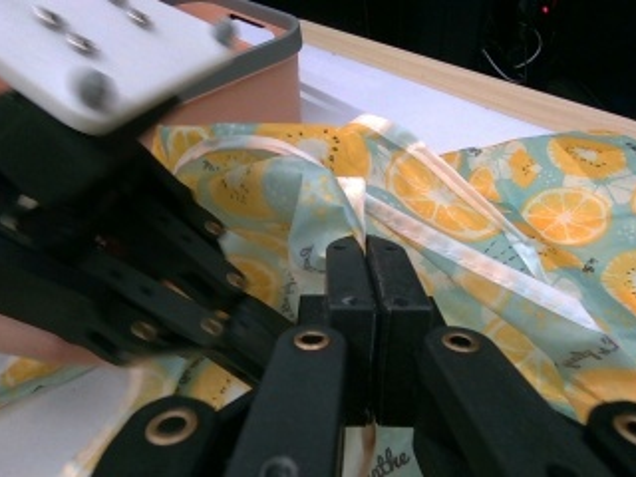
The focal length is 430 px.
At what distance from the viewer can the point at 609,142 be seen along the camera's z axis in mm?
296

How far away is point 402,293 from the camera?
0.262ft

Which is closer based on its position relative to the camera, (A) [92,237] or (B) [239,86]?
(A) [92,237]

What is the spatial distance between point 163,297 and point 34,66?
6.5cm

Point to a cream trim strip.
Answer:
(454, 243)

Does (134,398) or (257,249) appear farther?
(134,398)

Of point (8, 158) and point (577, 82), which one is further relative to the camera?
point (577, 82)

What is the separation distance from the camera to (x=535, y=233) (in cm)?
26.1

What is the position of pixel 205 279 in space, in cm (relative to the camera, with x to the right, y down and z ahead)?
(-3.7, 1.3, 14.2)

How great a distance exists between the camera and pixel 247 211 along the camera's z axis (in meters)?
0.165

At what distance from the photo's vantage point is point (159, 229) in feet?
0.435

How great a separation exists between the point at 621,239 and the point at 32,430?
12.89 inches

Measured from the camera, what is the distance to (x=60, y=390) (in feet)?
0.728

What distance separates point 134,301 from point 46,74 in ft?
0.209

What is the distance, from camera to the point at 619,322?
19.7cm

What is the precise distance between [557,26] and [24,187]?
162.1cm

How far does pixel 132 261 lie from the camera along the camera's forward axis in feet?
0.458

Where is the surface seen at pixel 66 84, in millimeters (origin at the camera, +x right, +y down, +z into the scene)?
(-52, -32, 89)
